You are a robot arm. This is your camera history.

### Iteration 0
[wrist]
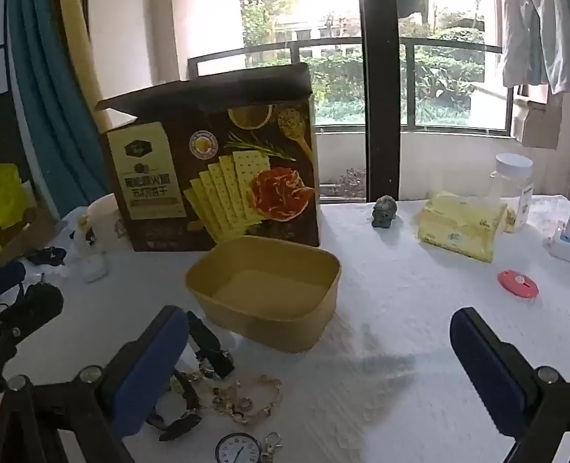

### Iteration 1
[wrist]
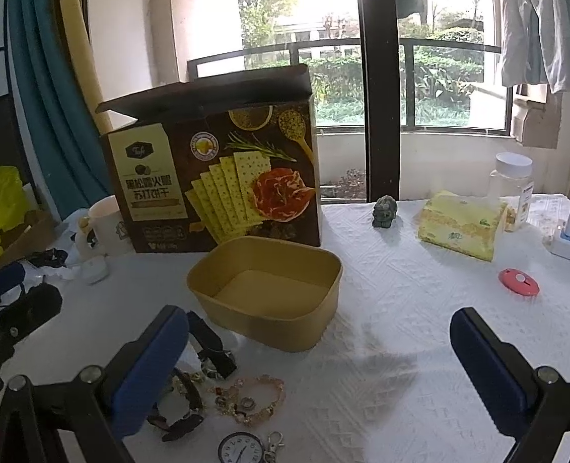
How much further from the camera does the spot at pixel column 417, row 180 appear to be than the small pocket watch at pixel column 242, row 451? 68.4 in.
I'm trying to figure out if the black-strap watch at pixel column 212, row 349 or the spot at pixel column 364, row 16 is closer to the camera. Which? The black-strap watch at pixel column 212, row 349.
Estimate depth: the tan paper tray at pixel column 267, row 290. 15.0 in.
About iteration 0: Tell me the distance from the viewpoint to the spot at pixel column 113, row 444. 1.9 in.
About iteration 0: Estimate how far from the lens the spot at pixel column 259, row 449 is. 8.2 in.
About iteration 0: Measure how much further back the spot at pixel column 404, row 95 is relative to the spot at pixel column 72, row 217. 45.9 in.
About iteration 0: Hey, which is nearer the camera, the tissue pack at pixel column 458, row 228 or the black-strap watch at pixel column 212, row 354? The black-strap watch.
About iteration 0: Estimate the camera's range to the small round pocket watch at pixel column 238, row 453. 8.1 in.
